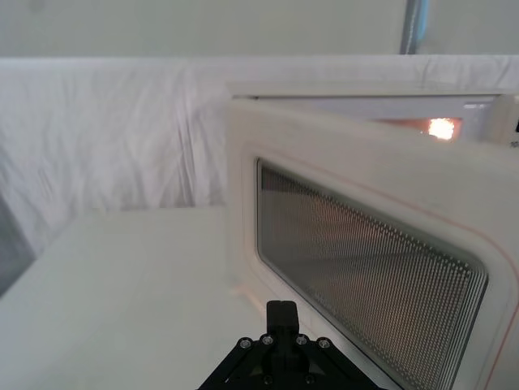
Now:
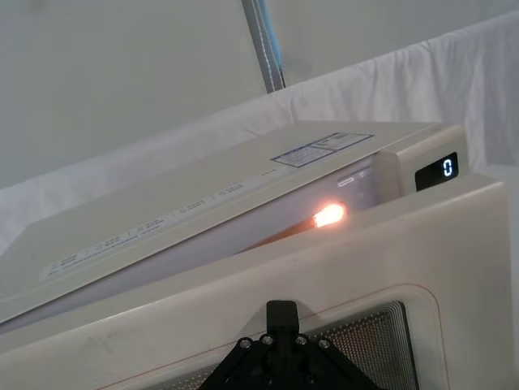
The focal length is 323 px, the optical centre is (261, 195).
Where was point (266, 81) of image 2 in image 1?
[402, 48]
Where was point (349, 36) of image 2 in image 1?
[493, 32]
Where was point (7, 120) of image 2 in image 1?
[202, 16]
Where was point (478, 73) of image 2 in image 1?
out of view
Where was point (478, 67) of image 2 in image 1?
out of view
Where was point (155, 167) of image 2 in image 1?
[308, 79]
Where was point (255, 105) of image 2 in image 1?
[396, 59]
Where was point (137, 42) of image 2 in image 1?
out of view
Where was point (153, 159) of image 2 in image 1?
[309, 73]
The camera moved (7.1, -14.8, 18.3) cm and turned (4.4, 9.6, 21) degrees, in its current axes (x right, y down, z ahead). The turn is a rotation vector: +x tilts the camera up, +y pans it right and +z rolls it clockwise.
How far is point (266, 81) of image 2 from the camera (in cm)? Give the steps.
Same point in image 1: (402, 48)
Lens distortion: small
Corrected for the turn = (402, 48) rotated by (-4.4, -9.6, -21) degrees = (287, 54)
Disparity in y = 54 - 81 = -27 px
Pixels from centre = 54 - 195 = -141 px
Depth = (focal length · move down - pixels from centre · move ahead) / disparity = (323 · (-14.8) - (-141) · 18.3) / (-27) = (-4780.4 - (-2580.3)) / (-27) = -2200.1 / (-27) = 81.5 cm
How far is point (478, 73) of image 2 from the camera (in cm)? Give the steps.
Same point in image 1: out of view, so can't triangulate
Estimated depth ≈ 75.7 cm
